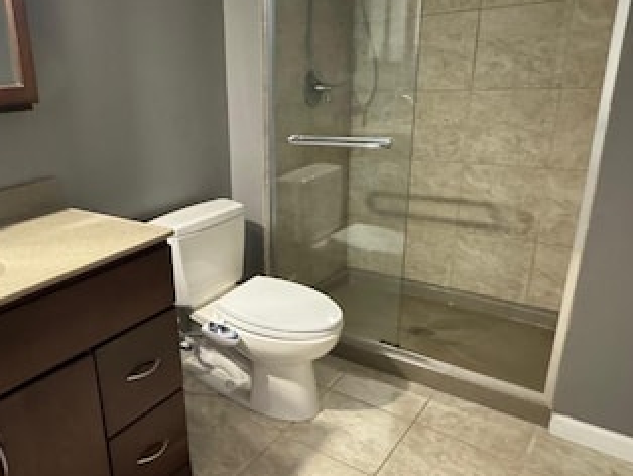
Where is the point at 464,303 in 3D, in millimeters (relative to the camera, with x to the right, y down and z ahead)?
(710, 348, 2915)

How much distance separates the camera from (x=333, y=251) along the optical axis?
2.76 m

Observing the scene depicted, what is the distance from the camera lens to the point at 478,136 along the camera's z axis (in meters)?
2.73

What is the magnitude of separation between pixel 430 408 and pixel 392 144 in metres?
1.11

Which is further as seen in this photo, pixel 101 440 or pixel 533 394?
pixel 533 394

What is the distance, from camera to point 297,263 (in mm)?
2582

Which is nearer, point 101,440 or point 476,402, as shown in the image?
point 101,440

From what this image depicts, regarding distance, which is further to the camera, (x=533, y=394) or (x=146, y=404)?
(x=533, y=394)

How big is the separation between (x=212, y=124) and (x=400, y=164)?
2.94ft

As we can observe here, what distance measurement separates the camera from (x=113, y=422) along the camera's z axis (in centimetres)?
118

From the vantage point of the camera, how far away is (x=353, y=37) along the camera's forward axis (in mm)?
2512

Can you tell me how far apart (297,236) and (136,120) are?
1.05 metres

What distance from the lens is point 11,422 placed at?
91 centimetres

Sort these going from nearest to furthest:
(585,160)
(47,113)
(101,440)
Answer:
(101,440), (47,113), (585,160)

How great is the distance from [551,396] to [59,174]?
1.83 meters

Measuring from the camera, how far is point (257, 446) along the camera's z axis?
68.8 inches

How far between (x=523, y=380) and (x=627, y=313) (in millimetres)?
524

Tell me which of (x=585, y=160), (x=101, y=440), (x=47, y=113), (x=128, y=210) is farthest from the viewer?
(x=585, y=160)

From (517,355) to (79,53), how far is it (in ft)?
7.07

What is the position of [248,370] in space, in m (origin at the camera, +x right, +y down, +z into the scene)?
(-0.28, 0.51, 1.92)

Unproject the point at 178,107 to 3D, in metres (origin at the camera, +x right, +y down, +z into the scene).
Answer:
(-0.57, -0.53, 1.96)

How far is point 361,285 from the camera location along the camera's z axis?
2766mm

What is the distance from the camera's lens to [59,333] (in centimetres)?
99
